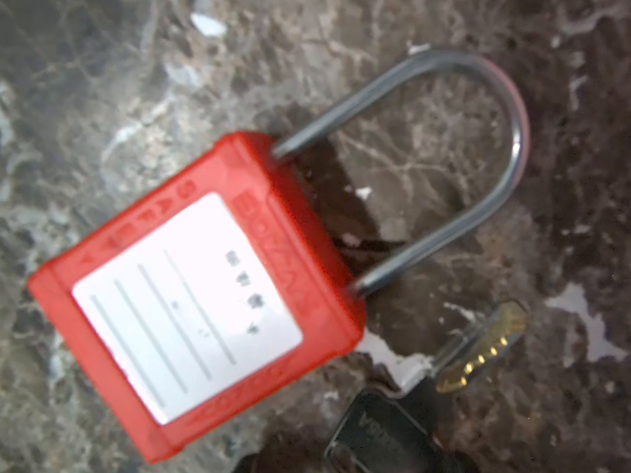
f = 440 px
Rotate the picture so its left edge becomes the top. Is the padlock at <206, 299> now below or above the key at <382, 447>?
above
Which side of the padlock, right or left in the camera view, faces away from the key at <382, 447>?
left
